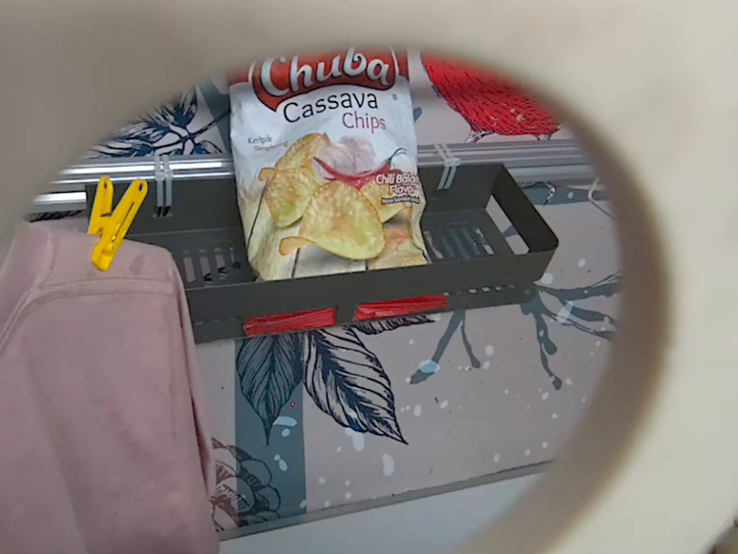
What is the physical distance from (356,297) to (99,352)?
0.222 meters

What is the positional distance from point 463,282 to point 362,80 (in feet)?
0.608

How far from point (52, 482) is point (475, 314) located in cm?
59.6

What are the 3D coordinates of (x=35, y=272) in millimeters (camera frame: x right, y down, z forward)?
(-163, -2, 297)

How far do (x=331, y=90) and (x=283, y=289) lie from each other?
17.3 centimetres

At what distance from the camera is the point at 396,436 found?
0.851 meters

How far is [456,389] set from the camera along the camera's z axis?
86.7 centimetres

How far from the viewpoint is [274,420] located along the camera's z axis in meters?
0.768

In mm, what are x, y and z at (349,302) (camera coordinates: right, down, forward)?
(-18, 19, 528)

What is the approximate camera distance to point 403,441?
0.857 m

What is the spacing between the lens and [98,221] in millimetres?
353

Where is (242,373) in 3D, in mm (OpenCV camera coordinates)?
(-148, 102, 729)

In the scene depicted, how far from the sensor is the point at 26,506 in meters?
0.302

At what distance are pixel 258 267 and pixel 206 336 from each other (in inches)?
2.62

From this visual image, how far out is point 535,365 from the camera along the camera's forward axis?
908 millimetres

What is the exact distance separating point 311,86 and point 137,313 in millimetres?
257

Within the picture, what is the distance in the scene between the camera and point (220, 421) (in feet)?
2.428

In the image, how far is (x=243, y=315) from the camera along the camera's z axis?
492 mm
